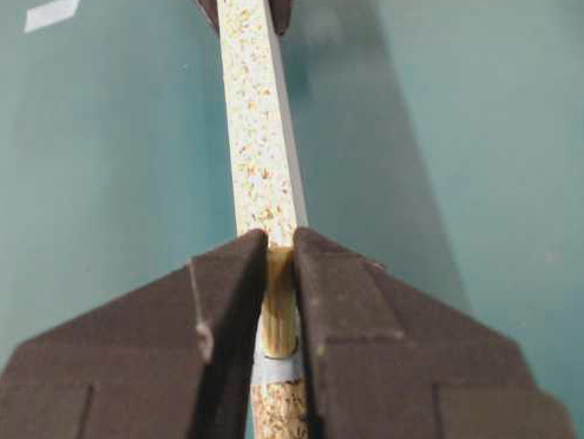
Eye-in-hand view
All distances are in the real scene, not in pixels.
Measure the straight-line distance from point 182,249 to point 333,213.
Close to 5 centimeters.

Let me know the depth of point 338,377.
9 centimeters, roughly.

How much distance separates the camera from point 402,430?
8 centimeters, roughly.

How far off is point 327,71 from whoever took this picture?
I'd say 31 centimeters.

How far apart are point 402,430 and point 327,71 in real space, point to point?
That's roughly 25 centimeters.

What's the distance from my viewpoint to point 182,249?
Roughly 27 centimeters.

what is distance between point 304,175 and point 334,67
Somewhere around 6 centimeters.

